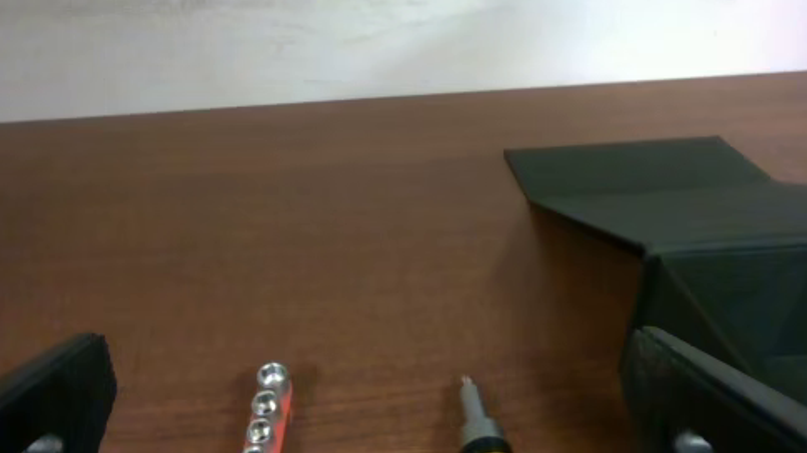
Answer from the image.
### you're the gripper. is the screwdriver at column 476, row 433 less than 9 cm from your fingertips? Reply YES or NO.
NO

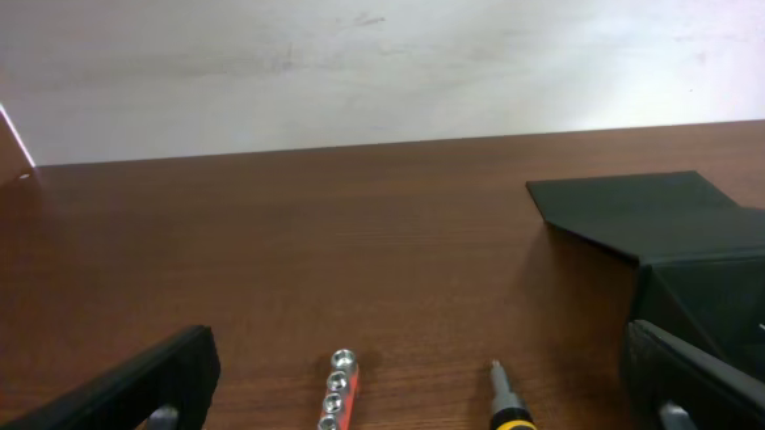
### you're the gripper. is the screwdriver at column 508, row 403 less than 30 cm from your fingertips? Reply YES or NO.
YES

